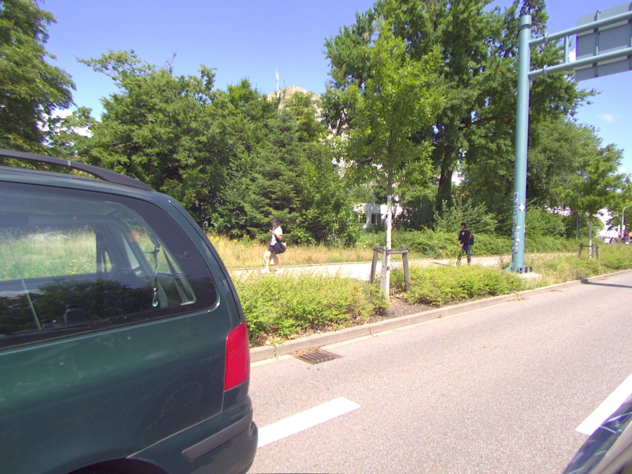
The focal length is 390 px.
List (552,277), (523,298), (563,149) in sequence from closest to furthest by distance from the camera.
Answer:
(523,298) < (552,277) < (563,149)

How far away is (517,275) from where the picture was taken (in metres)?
10.6

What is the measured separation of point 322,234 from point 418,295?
37.2ft

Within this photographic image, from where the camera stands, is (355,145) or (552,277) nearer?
(355,145)

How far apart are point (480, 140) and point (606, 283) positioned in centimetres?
1124

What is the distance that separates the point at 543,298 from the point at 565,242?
87.9 feet

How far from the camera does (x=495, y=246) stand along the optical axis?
77.0 feet

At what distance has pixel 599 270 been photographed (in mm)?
15886

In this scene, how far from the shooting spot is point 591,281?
44.0 feet

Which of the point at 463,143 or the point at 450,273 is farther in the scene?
the point at 463,143

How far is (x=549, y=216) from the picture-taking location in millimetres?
32053

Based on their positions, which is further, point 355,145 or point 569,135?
point 569,135

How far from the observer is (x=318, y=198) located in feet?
60.4

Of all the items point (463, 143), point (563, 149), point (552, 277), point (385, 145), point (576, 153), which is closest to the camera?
point (385, 145)

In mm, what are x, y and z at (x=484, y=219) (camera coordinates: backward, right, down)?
(-23317, 9778, -997)

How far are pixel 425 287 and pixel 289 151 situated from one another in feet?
43.2

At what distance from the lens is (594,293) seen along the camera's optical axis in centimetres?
1074

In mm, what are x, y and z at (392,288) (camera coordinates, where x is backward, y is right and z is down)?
(-7420, 1428, 922)

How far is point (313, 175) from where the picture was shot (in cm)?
1871

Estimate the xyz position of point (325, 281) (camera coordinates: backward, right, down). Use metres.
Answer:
(-6.72, 0.17, 0.73)

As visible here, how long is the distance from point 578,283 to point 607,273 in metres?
3.85

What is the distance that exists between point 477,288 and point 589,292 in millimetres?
4005

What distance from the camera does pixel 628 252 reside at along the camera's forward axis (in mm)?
18589
